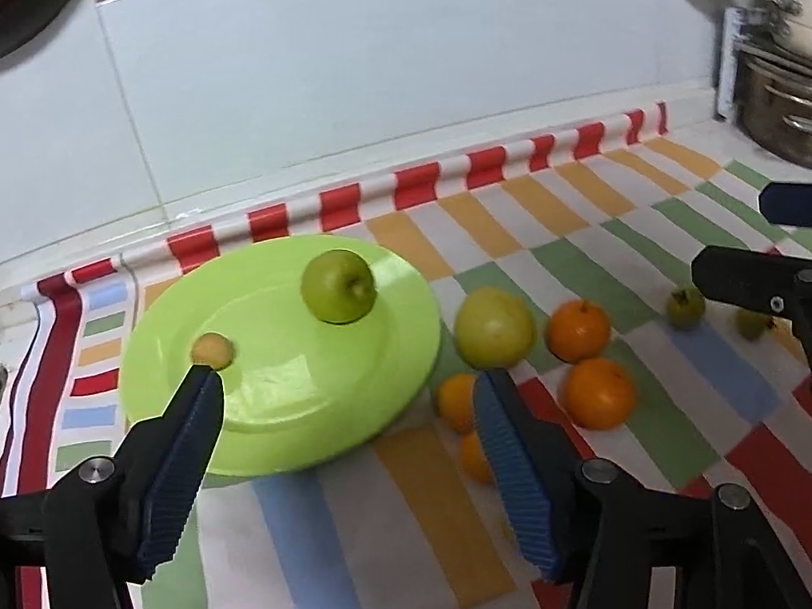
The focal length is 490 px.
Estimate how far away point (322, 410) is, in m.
0.28
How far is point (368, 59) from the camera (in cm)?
40.2
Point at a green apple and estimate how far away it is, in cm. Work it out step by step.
Position in the image: (337, 285)
Edge pixels: (321, 253), (355, 320)
Apparent size = sqrt((355 - 321)^2 + (320 - 253)^2) = 75 px
Physical size: about 5.0 cm
Depth = focal length * physical size / apparent size = 490 * 5.0 / 75 = 32.7 cm
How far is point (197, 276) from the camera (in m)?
0.39
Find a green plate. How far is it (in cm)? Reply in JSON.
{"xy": [311, 390], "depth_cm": 29.2}
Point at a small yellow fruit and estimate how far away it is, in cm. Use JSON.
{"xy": [213, 350], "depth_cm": 30.7}
